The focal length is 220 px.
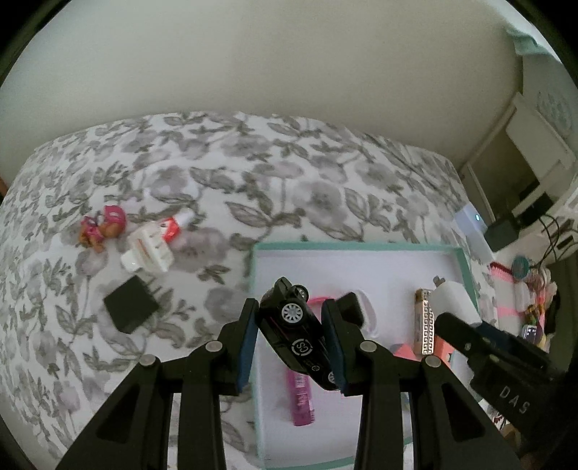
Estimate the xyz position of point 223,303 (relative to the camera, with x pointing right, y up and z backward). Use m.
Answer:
(-0.066, -0.056, -0.216)

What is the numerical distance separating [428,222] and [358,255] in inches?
6.04

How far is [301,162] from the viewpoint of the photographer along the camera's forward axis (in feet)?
1.022

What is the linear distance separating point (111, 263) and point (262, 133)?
0.300 meters

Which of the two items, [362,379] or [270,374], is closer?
[362,379]

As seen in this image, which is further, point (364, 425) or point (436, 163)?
point (436, 163)

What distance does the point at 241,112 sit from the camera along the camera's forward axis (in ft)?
1.169

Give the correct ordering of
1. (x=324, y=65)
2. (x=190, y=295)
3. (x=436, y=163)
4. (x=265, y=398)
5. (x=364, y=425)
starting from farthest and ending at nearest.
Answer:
(x=436, y=163)
(x=324, y=65)
(x=190, y=295)
(x=265, y=398)
(x=364, y=425)

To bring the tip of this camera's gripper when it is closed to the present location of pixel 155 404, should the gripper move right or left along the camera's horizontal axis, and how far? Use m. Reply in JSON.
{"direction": "left", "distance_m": 0.043}

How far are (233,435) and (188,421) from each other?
0.591ft

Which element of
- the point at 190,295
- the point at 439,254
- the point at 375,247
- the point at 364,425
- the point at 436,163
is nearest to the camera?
the point at 364,425

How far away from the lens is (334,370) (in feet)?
0.266

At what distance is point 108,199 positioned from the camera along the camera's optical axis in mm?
248

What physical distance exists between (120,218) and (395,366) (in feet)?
0.974

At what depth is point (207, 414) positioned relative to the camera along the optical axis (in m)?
0.047

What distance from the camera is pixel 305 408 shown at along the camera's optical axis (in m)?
0.169

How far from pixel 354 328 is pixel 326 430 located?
6.60 inches

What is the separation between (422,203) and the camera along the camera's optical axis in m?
0.313

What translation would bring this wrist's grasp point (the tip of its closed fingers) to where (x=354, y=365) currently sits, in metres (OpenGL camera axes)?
(0.025, -0.009, 0.059)

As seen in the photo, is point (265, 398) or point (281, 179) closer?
point (265, 398)

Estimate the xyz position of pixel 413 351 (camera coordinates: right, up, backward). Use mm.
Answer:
(148, -121, -212)

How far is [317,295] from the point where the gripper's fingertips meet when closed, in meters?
0.104

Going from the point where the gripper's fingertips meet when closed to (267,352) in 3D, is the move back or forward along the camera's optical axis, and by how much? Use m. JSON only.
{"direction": "forward", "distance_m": 0.068}

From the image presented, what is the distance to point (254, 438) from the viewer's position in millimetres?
159

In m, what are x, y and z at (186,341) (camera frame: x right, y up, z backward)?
(-0.102, -0.093, -0.194)

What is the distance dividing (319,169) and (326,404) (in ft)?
0.990

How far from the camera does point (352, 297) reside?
0.191 m
